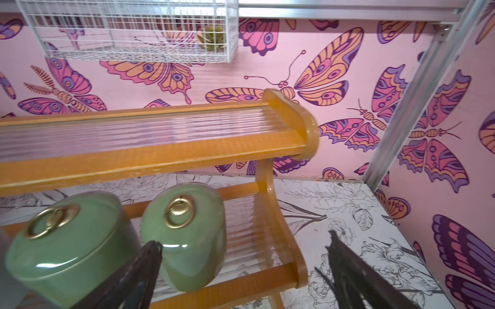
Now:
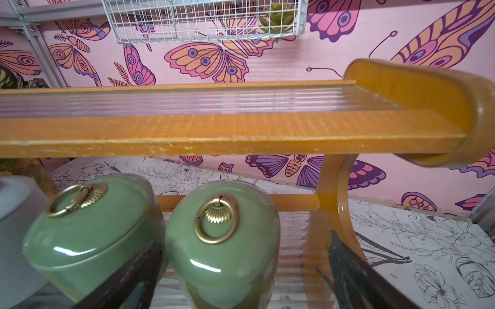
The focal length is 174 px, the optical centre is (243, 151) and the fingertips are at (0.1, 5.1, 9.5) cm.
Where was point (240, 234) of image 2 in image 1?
[197, 218]
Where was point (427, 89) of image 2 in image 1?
[294, 119]
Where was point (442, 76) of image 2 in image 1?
[298, 114]
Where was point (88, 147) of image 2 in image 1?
[80, 179]
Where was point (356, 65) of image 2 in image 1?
[267, 93]
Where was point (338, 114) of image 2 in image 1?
[247, 137]
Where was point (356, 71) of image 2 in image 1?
[267, 97]
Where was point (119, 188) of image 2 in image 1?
[91, 205]
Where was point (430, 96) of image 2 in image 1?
[295, 123]
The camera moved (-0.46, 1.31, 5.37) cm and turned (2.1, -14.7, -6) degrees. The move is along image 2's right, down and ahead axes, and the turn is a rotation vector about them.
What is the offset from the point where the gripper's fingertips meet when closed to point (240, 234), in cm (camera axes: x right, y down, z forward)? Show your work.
Same point in image 1: (197, 218)
Lens distortion: small
With the camera's turn undone = (197, 218) rotated by (-2.1, 14.7, 6) degrees = (235, 220)
Shift in y = 220 - 234 = -14 px
Pixels from centre = 220 - 151 = 69 px
Depth = (focal length * move down - pixels from centre * move ahead) / shift = (174 * 1.31 - 69 * 5.37) / (-14) = (227.94 - 370.53) / (-14) = -142.59 / (-14) = 10.2 cm
Right of the camera ≈ -0.2 cm
Down from the camera ≈ 4.5 cm
From the fingertips = (right, down, depth) - fingertips = (-0.2, 4.5, 10.2) - (0.1, 5.1, 9.5) = (-0.3, -0.6, 0.7) cm
Is that point where the fingertips would close? maybe
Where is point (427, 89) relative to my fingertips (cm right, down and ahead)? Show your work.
Same point in image 1: (294, 119)
Lens distortion: small
With the camera's turn undone = (294, 119) rotated by (-2.1, 14.7, 6) degrees = (350, 131)
Shift in x = 350 - 427 = -77 px
Pixels from centre = 350 - 243 = 107 px
Depth = (focal length * move right - pixels from centre * move ahead) / shift = (174 * (-0.46) - 107 * 5.37) / (-77) = (-80.04 - 574.59) / (-77) = -654.63 / (-77) = 8.5 cm
Right of the camera ≈ 9.0 cm
Down from the camera ≈ -2.8 cm
From the fingertips = (right, down, depth) - fingertips = (9.0, -2.8, 8.5) - (0.1, 5.1, 9.5) = (8.9, -7.9, -1.0) cm
Is that point where the fingertips would close? no
